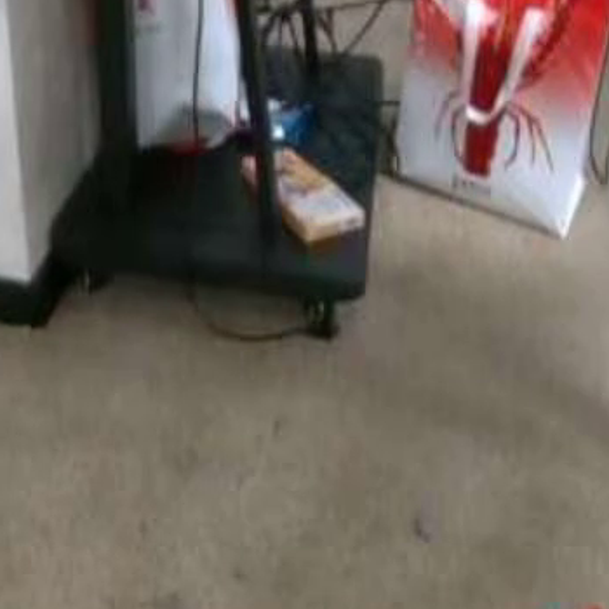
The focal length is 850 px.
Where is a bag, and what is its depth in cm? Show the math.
Position in the image: (514, 18)
Opposite edges: (409, 60), (597, 94)
Span in the image = √((597 − 409)² + (94 − 60)²) = 191 px
Real span ≈ 27.7 cm
Depth = focal length × real span / span in the image = 850 × 27.7 / 191 = 123.3 cm
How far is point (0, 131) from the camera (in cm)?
100.7
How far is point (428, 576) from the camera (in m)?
0.813
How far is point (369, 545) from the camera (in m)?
0.842
